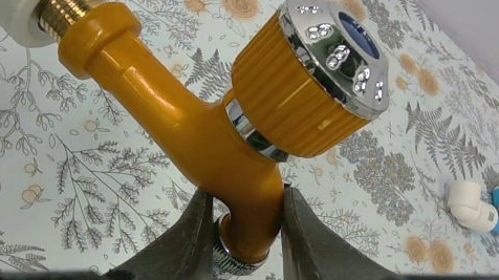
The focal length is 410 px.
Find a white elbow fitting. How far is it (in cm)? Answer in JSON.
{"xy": [478, 216], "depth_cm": 47.4}
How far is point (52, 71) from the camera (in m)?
0.324
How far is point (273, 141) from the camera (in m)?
0.110
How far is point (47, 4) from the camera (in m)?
0.115
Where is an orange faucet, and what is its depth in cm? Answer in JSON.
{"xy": [310, 81], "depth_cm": 9.8}
